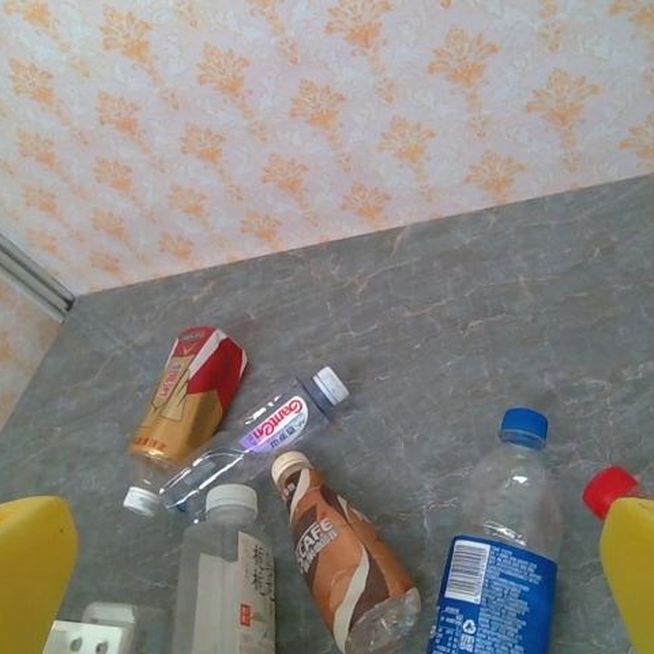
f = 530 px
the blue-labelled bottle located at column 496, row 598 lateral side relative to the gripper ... right
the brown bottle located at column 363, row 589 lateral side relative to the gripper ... right
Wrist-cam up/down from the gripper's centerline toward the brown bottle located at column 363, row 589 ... down
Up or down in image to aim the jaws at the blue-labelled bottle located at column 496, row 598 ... down
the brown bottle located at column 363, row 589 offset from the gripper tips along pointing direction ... 148 mm
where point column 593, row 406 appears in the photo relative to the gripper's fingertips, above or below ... above
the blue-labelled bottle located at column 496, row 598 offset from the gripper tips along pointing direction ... 128 mm
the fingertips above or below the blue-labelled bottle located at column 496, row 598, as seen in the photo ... above
